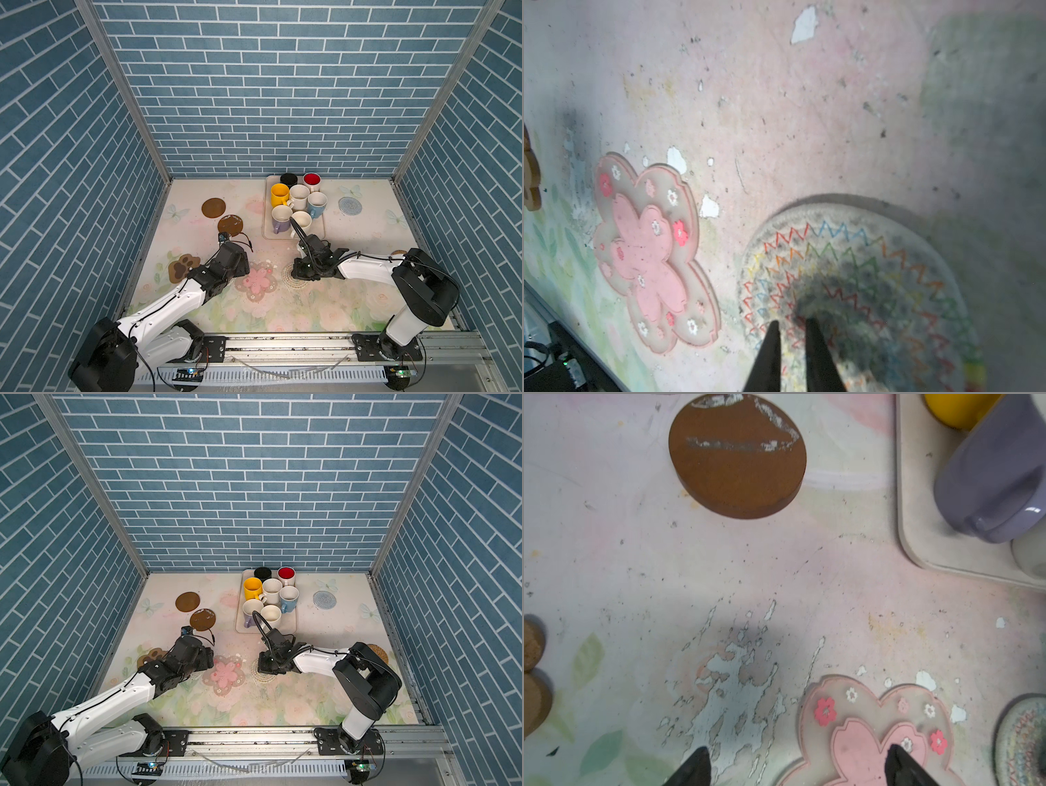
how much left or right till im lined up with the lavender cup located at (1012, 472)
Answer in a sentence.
Laterally, the lavender cup located at (1012, 472) lies away from the gripper tips by 0.154 metres right.
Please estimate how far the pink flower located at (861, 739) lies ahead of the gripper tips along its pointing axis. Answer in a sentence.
In the gripper's forward direction, the gap from the tips to the pink flower located at (861, 739) measures 0.052 metres.
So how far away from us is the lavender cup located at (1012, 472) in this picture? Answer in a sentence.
The z-distance from the camera to the lavender cup located at (1012, 472) is 0.164 metres.
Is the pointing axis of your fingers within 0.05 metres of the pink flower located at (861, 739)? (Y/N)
N
